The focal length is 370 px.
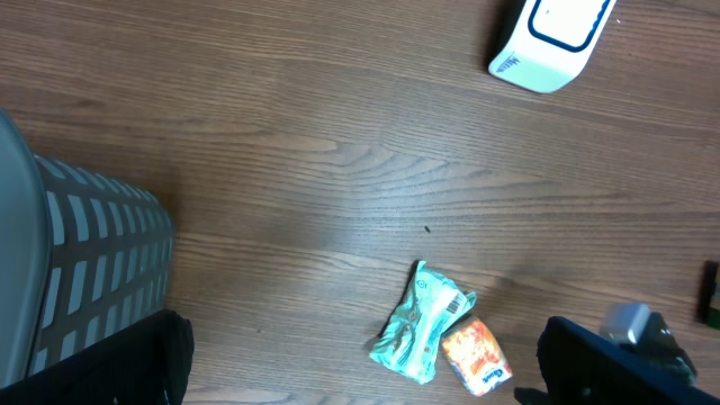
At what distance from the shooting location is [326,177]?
410mm

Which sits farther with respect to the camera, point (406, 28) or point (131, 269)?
point (406, 28)

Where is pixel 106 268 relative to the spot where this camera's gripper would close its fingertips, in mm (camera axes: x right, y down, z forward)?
(-153, 5, 122)

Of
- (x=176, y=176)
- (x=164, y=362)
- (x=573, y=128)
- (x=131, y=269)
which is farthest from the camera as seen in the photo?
(x=573, y=128)

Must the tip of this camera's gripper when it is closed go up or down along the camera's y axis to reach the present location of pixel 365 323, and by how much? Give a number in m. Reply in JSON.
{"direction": "down", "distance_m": 0.102}

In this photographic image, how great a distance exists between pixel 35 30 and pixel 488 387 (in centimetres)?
61.0

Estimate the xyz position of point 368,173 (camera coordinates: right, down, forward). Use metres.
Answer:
(0.006, -0.034, 0.416)

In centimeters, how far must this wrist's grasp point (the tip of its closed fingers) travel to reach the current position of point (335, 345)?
34.0

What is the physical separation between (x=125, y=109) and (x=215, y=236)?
0.537 feet

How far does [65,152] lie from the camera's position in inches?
14.75

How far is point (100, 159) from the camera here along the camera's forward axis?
37.9cm

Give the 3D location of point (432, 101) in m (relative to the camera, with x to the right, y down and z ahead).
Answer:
(0.081, -0.119, 0.427)

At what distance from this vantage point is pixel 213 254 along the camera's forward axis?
1.290ft

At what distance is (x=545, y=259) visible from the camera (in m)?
0.444

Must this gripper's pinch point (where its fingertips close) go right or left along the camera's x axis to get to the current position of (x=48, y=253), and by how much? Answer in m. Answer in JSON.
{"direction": "left", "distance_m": 0.120}

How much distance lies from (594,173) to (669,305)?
0.200m

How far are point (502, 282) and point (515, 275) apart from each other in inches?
0.77

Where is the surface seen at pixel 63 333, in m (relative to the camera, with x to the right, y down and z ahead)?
(-0.147, 0.064, 0.177)

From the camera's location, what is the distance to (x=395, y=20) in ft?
1.385

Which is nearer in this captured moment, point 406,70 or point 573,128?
point 406,70

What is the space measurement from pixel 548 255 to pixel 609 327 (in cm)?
15.9

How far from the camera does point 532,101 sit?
1.456 ft

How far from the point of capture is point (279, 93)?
40.4cm

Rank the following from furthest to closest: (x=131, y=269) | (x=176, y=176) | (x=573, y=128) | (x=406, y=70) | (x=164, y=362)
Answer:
1. (x=573, y=128)
2. (x=406, y=70)
3. (x=176, y=176)
4. (x=131, y=269)
5. (x=164, y=362)

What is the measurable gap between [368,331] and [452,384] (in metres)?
0.121

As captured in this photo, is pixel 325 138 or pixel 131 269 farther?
pixel 325 138

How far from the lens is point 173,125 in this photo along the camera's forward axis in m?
0.389
